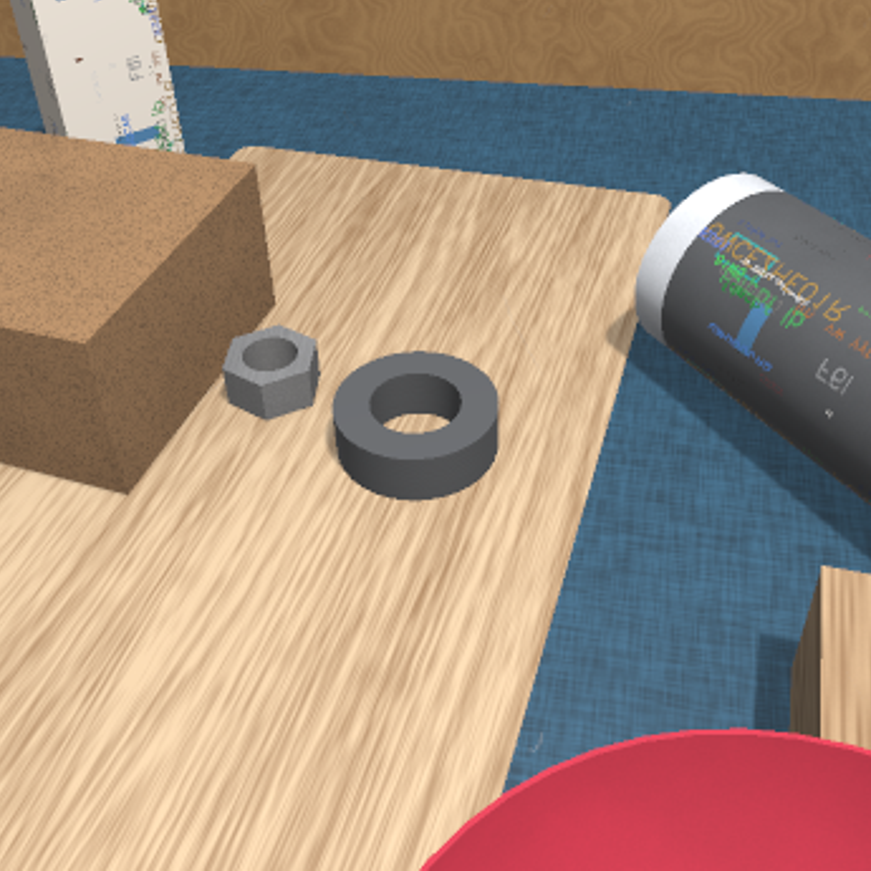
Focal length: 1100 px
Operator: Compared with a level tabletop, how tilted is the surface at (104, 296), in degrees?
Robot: 1
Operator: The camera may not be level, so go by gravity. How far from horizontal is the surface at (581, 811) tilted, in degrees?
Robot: 69
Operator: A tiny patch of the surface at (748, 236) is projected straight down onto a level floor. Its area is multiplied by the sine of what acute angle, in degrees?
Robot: 65
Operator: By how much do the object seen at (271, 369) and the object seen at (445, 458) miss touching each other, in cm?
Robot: 1.6
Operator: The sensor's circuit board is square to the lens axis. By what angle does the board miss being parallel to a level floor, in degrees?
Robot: 48
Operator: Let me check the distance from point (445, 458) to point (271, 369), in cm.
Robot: 9.7
